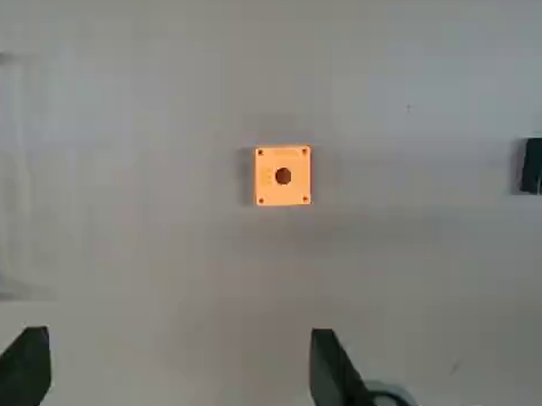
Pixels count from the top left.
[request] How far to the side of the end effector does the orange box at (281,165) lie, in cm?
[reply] I'd say 9.9 centimetres to the right.
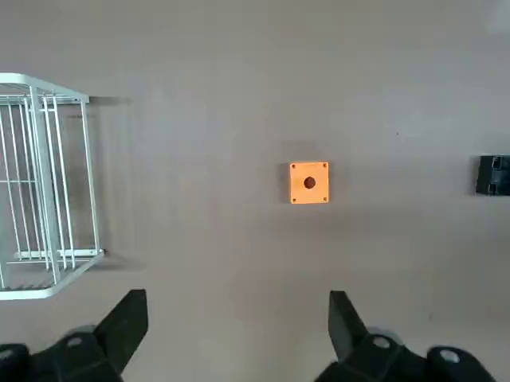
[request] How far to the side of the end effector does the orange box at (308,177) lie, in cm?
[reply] I'd say 9.8 centimetres to the right.
